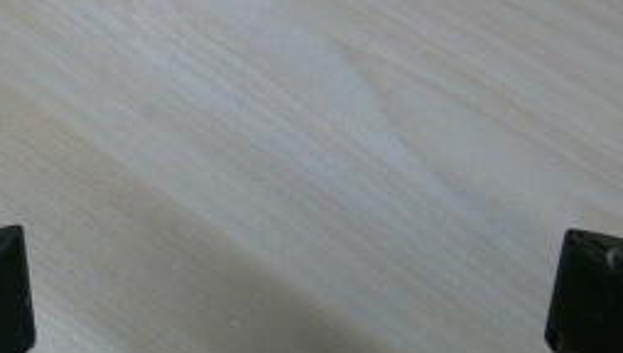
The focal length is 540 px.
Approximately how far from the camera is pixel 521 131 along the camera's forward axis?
17.1cm

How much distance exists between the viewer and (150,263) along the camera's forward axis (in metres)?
0.15

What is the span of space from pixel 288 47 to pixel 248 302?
0.08 meters

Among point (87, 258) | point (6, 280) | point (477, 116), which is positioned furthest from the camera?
point (477, 116)

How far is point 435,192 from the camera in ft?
0.53

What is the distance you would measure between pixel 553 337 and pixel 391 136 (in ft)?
0.28

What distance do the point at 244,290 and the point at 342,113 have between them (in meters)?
0.06

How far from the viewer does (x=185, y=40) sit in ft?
0.55

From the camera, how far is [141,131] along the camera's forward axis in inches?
6.20

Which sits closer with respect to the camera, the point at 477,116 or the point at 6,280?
the point at 6,280

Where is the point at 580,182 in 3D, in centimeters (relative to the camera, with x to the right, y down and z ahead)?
(7.8, 0.2, 16.8)

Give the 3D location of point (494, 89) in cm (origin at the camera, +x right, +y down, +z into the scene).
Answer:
(5.5, -2.6, 17.4)

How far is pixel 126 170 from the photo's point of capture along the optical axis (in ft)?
0.50

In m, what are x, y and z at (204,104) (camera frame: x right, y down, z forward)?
(-0.033, -0.022, 0.162)

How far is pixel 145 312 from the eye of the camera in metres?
0.14

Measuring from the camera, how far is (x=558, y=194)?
0.17 metres

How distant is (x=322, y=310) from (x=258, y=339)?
0.064 ft

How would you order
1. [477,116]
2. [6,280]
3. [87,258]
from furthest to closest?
[477,116] → [87,258] → [6,280]

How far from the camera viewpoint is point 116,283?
5.66 inches

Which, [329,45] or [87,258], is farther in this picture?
[329,45]

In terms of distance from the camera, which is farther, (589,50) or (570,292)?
(589,50)

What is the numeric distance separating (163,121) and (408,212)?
78 millimetres

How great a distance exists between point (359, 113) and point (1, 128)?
0.11 m
